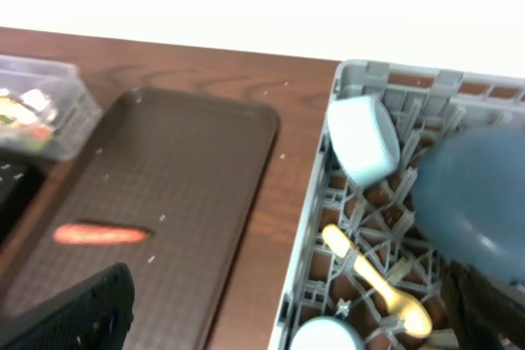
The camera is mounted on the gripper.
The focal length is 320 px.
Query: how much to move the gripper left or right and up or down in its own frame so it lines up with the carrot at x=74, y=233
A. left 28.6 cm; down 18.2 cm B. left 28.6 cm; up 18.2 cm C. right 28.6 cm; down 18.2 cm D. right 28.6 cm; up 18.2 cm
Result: A.
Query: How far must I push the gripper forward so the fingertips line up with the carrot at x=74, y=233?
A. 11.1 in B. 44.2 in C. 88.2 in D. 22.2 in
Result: A.
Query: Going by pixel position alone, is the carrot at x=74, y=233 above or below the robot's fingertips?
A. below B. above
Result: B.
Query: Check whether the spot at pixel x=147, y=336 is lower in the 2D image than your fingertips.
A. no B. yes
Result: B.
